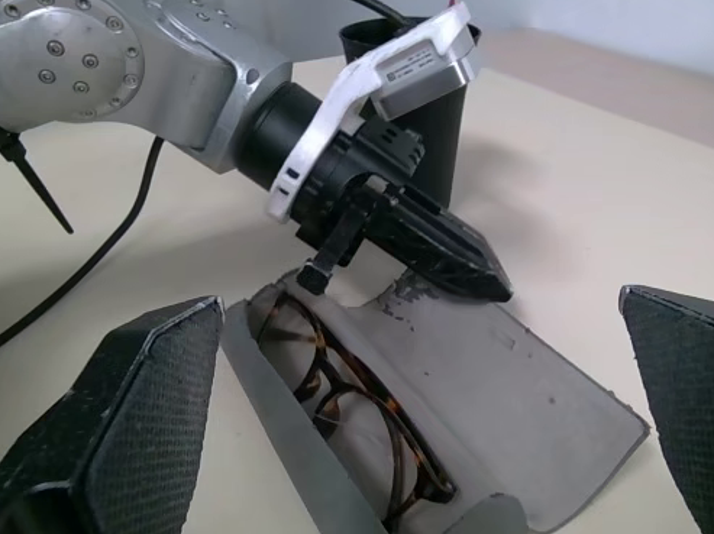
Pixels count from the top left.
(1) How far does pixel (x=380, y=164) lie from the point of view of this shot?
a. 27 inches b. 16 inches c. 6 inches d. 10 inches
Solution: d. 10 inches
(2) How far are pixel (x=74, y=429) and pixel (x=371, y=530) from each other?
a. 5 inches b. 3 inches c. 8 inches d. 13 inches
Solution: a. 5 inches
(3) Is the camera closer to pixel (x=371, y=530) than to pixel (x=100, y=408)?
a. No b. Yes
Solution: a. No
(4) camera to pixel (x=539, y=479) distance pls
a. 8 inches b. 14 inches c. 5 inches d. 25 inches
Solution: a. 8 inches
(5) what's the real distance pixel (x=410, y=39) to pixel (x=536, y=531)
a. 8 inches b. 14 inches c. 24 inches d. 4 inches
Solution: a. 8 inches
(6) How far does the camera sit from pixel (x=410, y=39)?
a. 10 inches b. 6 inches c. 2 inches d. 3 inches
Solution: a. 10 inches
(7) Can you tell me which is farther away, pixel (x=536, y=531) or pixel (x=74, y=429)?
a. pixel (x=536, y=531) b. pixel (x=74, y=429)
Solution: a. pixel (x=536, y=531)
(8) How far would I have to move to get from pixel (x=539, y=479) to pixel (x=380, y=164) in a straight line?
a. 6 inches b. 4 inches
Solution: a. 6 inches
